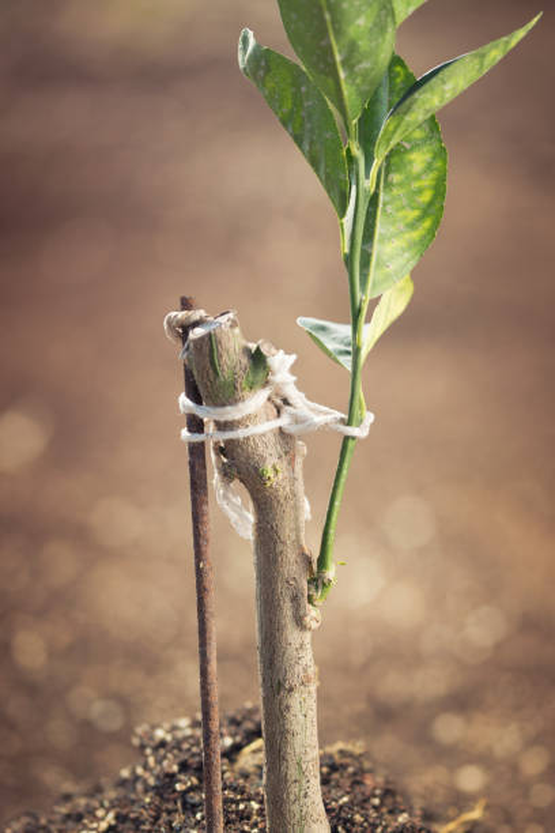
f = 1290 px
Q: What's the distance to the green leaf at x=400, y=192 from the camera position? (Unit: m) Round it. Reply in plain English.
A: Along the camera's viewing axis, the green leaf at x=400, y=192 is 0.37 meters out.
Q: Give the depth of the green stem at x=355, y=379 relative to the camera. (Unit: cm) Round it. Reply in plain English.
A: Measured from the camera, the green stem at x=355, y=379 is 36 centimeters away.
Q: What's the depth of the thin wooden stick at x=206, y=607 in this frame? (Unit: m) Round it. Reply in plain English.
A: The thin wooden stick at x=206, y=607 appears at a camera distance of 0.38 meters.
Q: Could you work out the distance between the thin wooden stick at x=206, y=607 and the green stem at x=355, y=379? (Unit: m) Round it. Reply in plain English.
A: As the crow flies, the thin wooden stick at x=206, y=607 to the green stem at x=355, y=379 is 0.08 meters.
